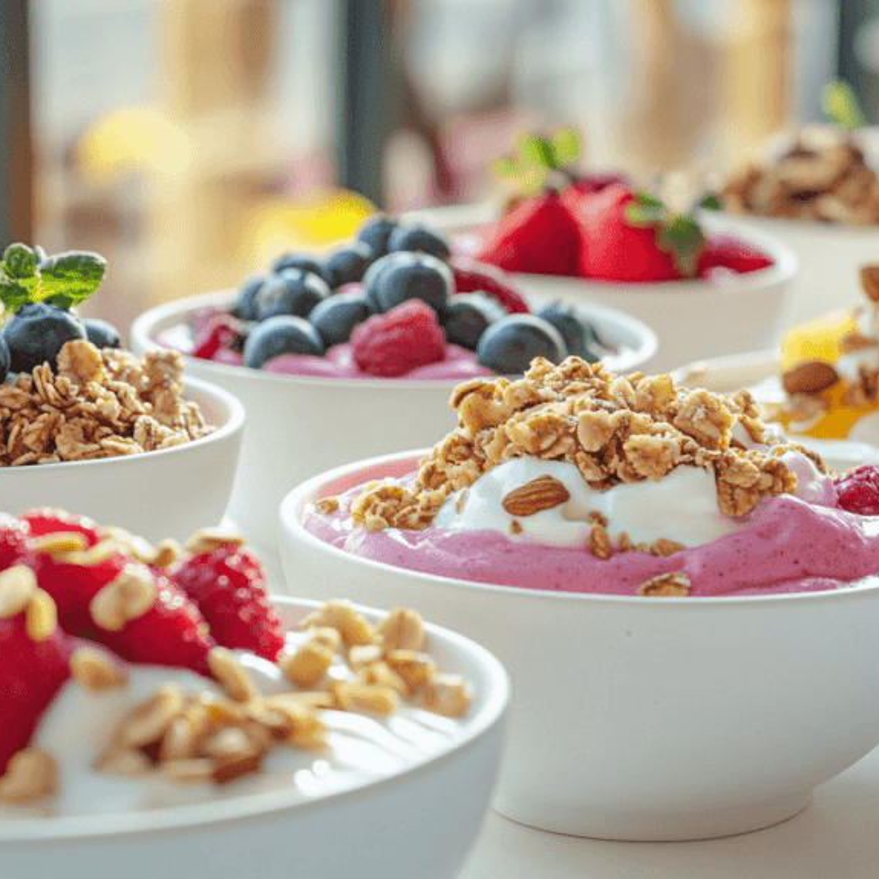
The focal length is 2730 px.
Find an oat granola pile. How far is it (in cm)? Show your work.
Pixel: (587, 443)
Edge pixels: (319, 503), (798, 447)
Apparent span = √((798 - 319)² + (503 - 447)²) = 482 px
Actual span ≈ 10.1 cm
Depth = focal length × actual span / apparent span = 2730 × 10.1 / 482 = 57.2 cm
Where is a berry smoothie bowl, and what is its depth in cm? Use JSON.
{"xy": [653, 594], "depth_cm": 53.7}
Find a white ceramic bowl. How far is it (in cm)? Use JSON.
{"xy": [676, 682], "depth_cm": 52.1}
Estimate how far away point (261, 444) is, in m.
0.69
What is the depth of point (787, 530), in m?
0.55
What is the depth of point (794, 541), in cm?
55.3
